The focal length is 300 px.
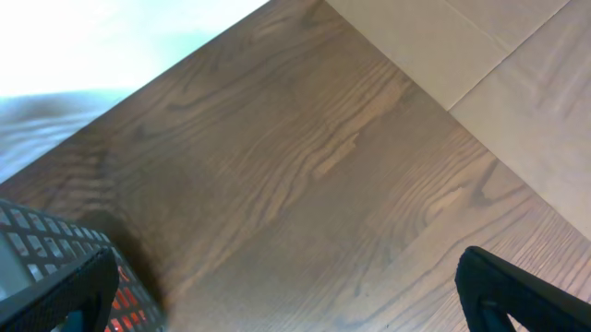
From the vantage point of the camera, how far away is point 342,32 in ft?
1.971

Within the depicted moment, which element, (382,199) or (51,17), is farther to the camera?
(382,199)

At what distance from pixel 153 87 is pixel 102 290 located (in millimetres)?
554

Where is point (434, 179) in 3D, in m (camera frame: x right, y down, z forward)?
(0.246, 0.026, 0.519)

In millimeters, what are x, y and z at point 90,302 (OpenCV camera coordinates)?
(-59, 40, 87)

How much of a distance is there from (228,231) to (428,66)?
445 mm

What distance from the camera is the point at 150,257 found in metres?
0.485

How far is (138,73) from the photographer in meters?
0.538

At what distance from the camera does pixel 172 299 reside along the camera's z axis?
46.8 cm

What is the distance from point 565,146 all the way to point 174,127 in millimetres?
612

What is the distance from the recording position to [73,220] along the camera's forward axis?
502mm

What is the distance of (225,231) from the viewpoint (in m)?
0.497

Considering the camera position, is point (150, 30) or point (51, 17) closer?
point (51, 17)

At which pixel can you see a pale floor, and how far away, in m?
[500,55], 0.405 m

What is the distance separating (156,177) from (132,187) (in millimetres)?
44

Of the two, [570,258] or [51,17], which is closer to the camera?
[51,17]

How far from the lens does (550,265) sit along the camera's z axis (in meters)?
0.481

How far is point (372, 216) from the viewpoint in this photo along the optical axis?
50.2 cm
